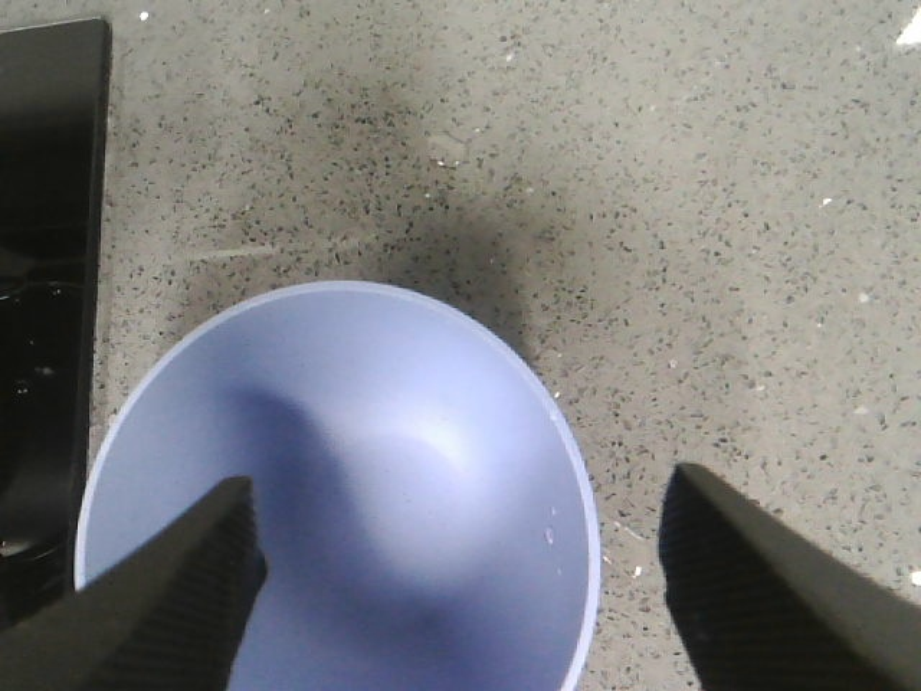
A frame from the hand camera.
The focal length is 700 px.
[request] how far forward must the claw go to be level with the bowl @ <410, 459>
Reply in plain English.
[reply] 12.6 centimetres ahead.
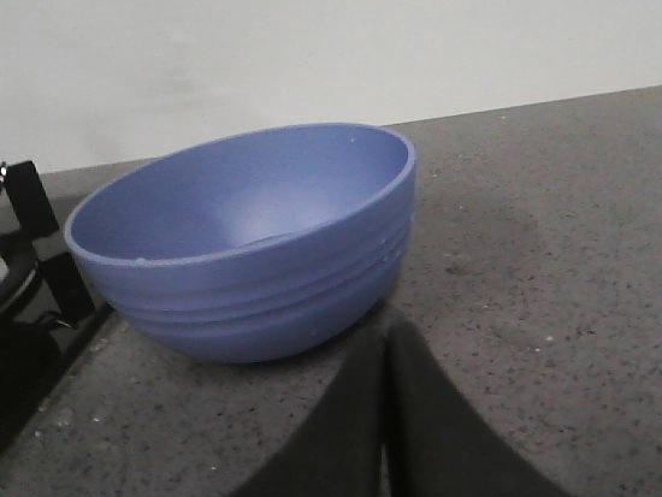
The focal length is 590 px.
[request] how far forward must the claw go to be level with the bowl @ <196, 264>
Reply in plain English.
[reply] 7.3 centimetres ahead.
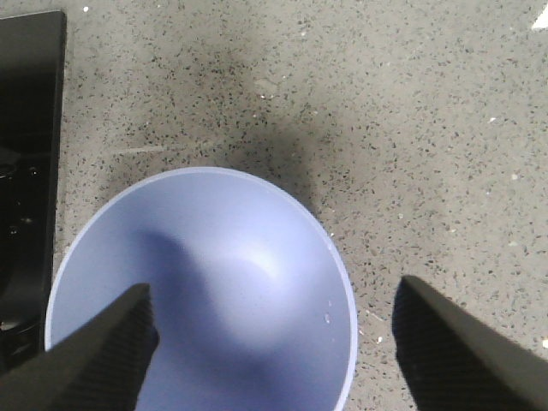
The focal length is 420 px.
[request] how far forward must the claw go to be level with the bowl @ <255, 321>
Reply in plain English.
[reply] 10.9 centimetres ahead.
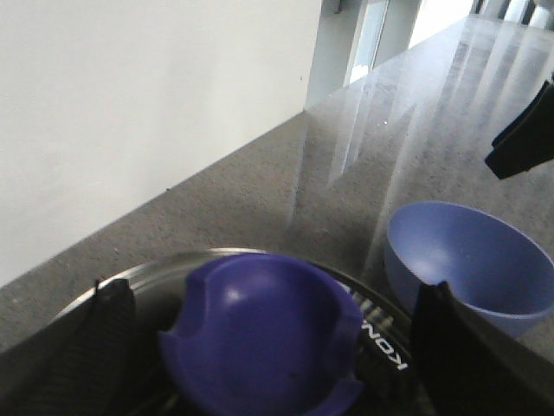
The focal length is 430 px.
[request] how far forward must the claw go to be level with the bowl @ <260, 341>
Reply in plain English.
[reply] 1.0 centimetres ahead.
